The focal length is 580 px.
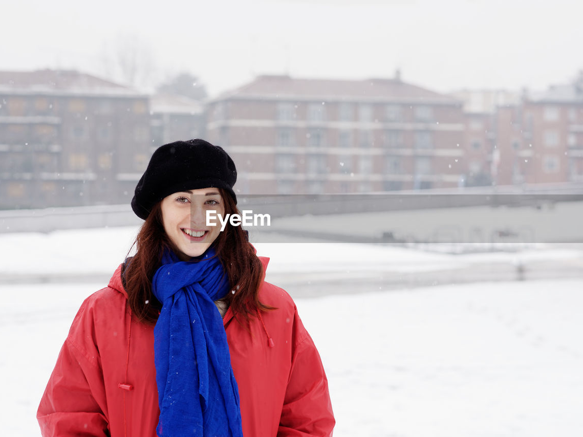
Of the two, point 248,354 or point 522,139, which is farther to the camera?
point 522,139

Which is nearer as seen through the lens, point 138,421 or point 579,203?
point 138,421

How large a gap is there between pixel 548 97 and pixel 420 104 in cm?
1223

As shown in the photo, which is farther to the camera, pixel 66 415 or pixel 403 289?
pixel 403 289

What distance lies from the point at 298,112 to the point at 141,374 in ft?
142

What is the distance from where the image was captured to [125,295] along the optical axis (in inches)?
44.5

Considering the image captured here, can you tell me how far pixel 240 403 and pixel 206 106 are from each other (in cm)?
4077

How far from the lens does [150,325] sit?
113 centimetres

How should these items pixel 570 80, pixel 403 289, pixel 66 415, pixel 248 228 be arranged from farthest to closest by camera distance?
pixel 570 80
pixel 403 289
pixel 248 228
pixel 66 415

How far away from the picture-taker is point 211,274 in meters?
1.17

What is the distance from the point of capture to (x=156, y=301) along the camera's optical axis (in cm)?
116

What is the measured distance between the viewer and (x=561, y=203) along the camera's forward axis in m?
30.1

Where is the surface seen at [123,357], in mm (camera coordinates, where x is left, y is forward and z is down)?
(313, 1082, 258)

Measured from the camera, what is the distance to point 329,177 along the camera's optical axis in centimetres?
4405

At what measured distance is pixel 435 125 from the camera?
4527 cm

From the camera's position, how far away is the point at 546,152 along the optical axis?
48.8 metres

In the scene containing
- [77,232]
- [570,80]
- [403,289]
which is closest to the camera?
[403,289]

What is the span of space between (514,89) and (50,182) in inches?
1535

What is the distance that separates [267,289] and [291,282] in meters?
8.79

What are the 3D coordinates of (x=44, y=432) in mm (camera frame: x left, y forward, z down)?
(466, 1096, 403)

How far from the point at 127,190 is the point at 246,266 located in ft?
127

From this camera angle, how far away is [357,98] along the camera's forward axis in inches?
1810

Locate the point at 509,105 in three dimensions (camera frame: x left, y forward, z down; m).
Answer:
(-18.68, 50.12, -9.74)
